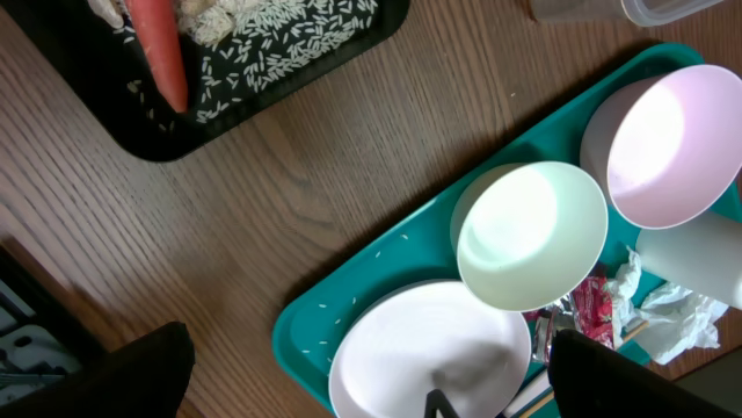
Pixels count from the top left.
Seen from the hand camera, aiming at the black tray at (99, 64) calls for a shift up.
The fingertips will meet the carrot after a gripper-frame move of 11.9 cm left, 6.0 cm up and 15.7 cm forward.
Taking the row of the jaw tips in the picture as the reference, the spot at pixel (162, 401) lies below it.
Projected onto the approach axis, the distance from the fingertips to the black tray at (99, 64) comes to 16.6 cm.
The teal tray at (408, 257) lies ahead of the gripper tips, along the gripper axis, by 19.0 cm.
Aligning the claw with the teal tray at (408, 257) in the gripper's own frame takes 3.0 cm right and 9.9 cm down.
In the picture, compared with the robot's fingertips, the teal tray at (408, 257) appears higher.
